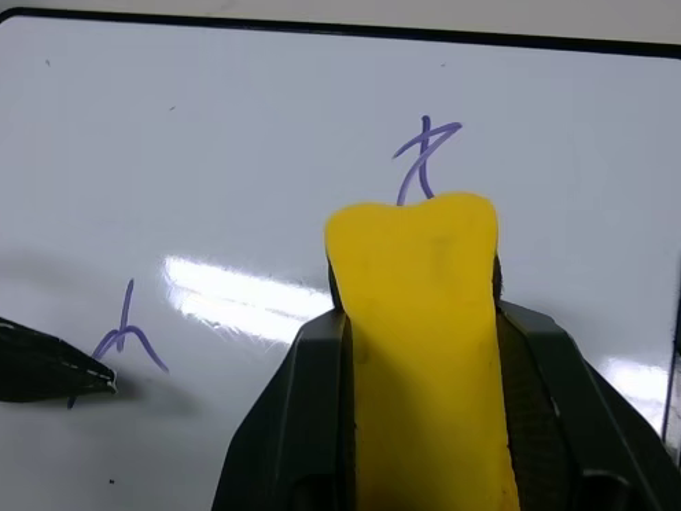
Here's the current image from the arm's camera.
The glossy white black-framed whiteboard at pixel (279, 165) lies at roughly 18.0 cm from the camera.
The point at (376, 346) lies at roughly 9.6 cm from the camera.
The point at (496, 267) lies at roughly 10.6 cm from the camera.
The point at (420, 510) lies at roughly 8.7 cm from the camera.
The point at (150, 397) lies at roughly 16.4 cm from the camera.
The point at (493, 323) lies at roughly 9.4 cm from the camera.
